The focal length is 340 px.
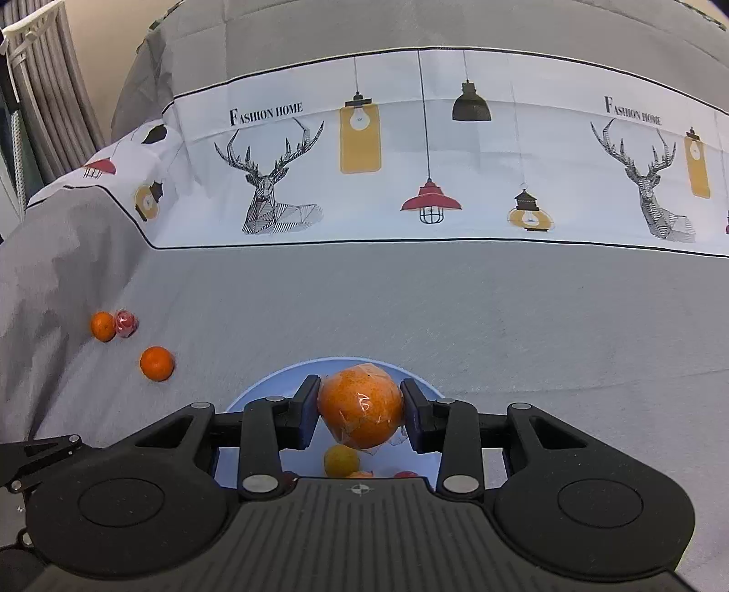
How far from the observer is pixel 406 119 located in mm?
443

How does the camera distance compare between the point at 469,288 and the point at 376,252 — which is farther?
the point at 376,252

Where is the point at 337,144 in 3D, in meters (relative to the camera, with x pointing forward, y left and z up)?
(0.474, 0.035, 0.239)

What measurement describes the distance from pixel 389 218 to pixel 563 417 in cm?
32.3

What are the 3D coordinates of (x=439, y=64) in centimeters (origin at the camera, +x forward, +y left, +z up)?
(40.4, -11.6, 35.3)

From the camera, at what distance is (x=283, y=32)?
0.413m

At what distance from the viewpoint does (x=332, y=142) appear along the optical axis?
475mm

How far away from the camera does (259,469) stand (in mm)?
62

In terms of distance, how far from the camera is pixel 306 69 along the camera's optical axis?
441 millimetres

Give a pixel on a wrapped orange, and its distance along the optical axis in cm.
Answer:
(359,405), 11.8 cm

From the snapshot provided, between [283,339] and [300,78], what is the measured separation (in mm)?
409

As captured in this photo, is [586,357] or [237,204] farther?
[237,204]

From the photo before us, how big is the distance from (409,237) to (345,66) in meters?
0.292

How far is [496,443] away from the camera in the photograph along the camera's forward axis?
84mm

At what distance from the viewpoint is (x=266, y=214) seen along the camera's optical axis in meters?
0.488

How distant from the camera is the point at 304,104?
0.467 m

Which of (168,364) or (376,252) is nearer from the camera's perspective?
(168,364)

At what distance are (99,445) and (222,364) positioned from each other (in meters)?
0.168
